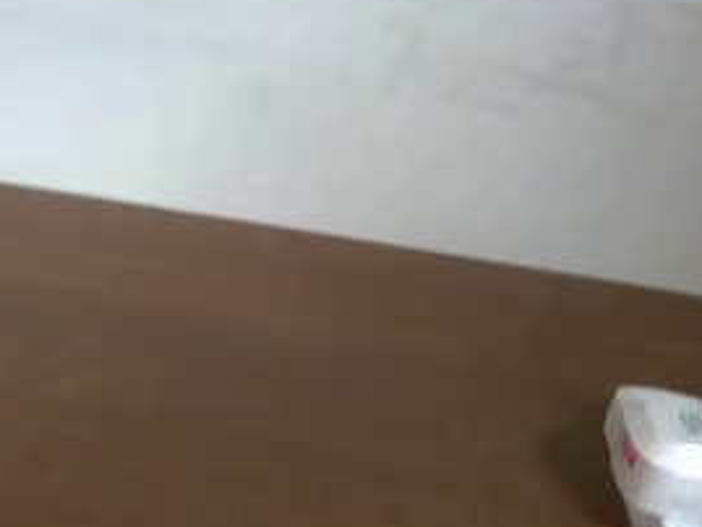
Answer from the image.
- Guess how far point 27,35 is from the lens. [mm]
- 594 mm
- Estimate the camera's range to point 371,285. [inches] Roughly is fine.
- 23 in
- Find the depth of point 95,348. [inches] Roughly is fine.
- 18 in
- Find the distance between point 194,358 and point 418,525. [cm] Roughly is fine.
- 16 cm
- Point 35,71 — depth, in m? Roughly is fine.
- 0.60 m
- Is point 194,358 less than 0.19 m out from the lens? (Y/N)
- N
